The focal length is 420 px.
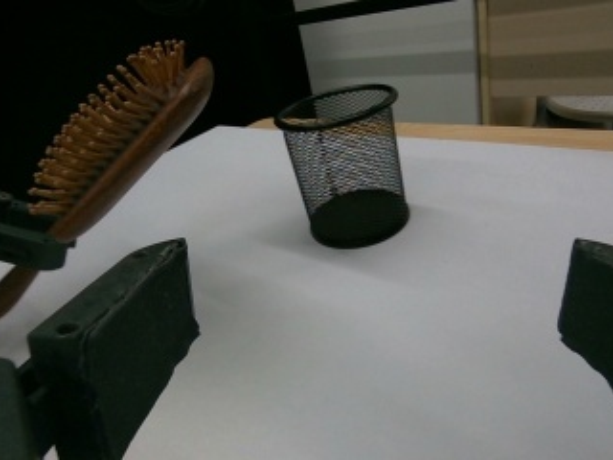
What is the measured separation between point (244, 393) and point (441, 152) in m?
0.307

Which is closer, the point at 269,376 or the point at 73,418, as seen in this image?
the point at 73,418

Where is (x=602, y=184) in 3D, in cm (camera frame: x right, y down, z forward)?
(22.3, -3.4, 29.6)

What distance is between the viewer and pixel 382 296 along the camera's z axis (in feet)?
0.844

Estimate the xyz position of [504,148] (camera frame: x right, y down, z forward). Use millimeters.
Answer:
(191, -78, 386)

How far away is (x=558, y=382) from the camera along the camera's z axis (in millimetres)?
178

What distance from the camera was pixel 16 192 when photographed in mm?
1234

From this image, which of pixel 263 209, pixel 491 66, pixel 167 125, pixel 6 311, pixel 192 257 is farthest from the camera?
pixel 491 66

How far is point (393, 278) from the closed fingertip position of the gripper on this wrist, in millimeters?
164

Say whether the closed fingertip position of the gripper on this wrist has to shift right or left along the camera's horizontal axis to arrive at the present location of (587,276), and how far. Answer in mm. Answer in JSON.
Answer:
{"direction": "right", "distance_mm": 41}

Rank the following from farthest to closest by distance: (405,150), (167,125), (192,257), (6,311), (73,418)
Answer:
(405,150), (192,257), (6,311), (167,125), (73,418)

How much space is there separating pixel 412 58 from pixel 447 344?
57.72 inches

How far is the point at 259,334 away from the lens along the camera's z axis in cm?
25.7

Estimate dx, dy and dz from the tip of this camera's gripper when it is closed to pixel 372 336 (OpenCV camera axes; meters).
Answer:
(0.020, 0.053, 0.120)

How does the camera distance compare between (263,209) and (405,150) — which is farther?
(405,150)

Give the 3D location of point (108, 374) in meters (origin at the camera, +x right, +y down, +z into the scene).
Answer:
(-0.030, 0.022, 0.066)

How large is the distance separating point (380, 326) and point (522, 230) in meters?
0.126

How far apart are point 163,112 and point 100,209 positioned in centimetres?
6.1

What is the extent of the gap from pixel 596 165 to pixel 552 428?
24.8 cm

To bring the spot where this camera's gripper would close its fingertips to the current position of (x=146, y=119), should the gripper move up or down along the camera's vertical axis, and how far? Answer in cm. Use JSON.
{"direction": "up", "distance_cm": 6.4}

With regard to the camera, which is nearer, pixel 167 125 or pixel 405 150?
pixel 167 125

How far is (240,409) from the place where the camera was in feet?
0.701

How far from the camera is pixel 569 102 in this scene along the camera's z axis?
1.682 m

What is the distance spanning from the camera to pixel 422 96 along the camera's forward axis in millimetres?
1523

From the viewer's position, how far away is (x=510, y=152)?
1.241 ft

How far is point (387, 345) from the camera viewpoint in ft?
0.731

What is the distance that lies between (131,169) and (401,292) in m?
0.168
